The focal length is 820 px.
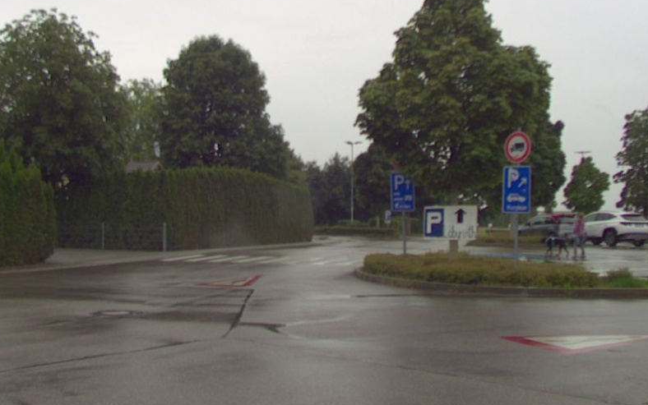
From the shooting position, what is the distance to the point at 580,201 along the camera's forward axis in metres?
62.9

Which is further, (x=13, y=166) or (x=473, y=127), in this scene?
(x=13, y=166)

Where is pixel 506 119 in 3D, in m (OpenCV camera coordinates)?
(3.75, -1.69, 17.72)

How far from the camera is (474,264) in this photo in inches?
693

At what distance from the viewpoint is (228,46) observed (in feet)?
152

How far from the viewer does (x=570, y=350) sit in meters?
9.22

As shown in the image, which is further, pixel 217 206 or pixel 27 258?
pixel 217 206

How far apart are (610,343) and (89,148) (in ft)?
75.4

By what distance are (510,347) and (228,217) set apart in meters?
24.8

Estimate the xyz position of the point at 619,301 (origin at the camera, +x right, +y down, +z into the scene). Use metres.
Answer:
(5.18, 1.70, 15.32)

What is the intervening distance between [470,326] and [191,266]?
20221 mm

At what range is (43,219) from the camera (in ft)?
74.8

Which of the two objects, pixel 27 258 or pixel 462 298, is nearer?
pixel 462 298

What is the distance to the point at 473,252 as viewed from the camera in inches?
781

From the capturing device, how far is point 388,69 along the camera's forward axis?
18.7m

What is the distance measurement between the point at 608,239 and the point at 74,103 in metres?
25.8

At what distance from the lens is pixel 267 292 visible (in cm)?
1628

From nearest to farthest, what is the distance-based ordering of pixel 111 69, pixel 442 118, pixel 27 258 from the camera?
pixel 442 118
pixel 27 258
pixel 111 69

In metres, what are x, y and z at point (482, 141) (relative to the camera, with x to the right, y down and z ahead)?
(3.19, -1.22, 17.28)

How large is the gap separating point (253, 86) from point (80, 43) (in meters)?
15.7

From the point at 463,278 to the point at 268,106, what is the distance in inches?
1210

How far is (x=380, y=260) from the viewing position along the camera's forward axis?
1869 cm

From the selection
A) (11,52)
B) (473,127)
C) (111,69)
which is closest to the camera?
(473,127)
